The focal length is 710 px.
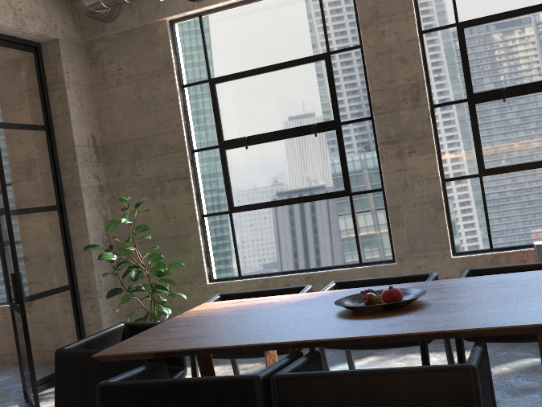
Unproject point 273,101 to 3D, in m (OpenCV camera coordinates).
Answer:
(0.02, -0.92, 6.49)

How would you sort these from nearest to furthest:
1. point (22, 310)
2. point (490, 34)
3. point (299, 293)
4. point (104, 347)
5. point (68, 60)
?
point (104, 347), point (299, 293), point (22, 310), point (490, 34), point (68, 60)

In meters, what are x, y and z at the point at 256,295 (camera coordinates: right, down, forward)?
(-0.10, 0.62, 4.84)

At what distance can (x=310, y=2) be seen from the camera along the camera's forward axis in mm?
6326

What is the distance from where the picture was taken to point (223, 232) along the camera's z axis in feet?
22.1

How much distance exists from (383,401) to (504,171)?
3947 mm

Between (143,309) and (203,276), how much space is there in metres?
0.75

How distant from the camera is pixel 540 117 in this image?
5.79 m

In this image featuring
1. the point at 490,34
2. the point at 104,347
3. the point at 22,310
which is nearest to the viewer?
the point at 104,347

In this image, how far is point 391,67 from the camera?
19.9 ft

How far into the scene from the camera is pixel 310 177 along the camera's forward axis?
642 cm

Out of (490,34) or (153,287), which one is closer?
(490,34)

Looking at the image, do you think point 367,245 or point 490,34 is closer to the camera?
point 490,34

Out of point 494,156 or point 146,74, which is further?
point 146,74

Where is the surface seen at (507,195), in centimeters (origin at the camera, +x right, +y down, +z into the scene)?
(192, -7, 590)

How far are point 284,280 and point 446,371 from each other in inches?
165

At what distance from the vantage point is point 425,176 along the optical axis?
603cm

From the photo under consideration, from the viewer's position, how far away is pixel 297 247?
6499mm

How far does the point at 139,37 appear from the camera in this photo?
6803 millimetres

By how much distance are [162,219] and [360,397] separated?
4671mm

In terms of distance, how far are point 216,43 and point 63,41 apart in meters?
1.46

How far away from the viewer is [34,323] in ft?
19.9

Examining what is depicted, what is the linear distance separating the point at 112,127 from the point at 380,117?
2.62m
